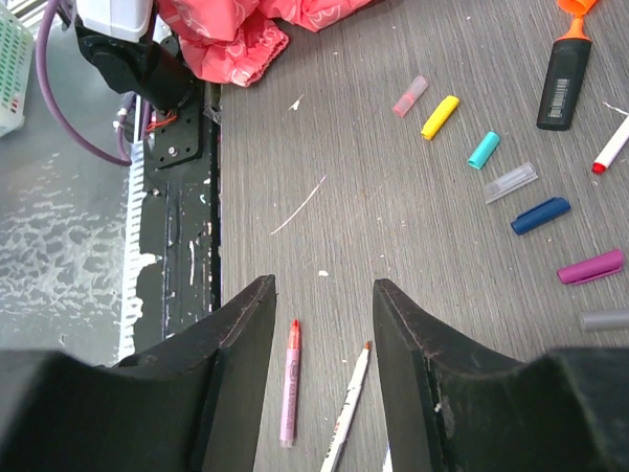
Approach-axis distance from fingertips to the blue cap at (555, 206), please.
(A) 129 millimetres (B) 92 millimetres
A
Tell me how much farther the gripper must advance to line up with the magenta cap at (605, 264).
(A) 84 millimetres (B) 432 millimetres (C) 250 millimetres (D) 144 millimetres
A
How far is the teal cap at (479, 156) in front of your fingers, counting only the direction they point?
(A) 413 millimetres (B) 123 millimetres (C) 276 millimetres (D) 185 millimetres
D
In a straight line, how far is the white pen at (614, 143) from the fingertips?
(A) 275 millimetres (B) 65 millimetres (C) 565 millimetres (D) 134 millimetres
A
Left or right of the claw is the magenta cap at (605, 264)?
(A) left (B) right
B
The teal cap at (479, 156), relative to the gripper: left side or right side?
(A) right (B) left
A
